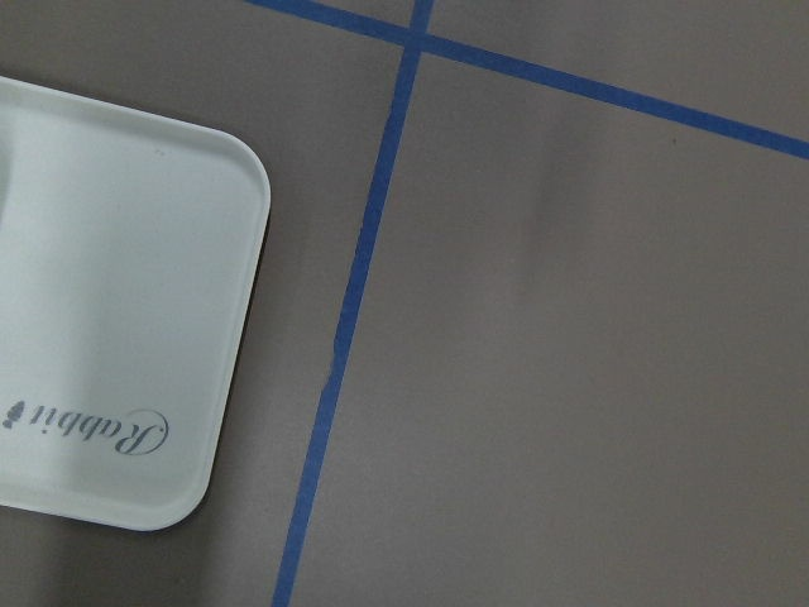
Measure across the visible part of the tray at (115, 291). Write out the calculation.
Actual span ≈ 23.0 cm
Edge pixels: (65, 516), (141, 112)
Span in the image = √((141 - 65)² + (516 - 112)²) = 411 px
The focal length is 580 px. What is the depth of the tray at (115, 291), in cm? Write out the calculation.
Depth = focal length · actual span / span in the image = 580 · 23.0 / 411 = 32.5 cm
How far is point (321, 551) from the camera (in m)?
0.347
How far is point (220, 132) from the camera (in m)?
0.322
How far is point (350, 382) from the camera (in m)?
0.342
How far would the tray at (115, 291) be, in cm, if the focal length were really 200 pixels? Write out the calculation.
Depth = focal length · actual span / span in the image = 200 · 23.0 / 411 = 11.2 cm
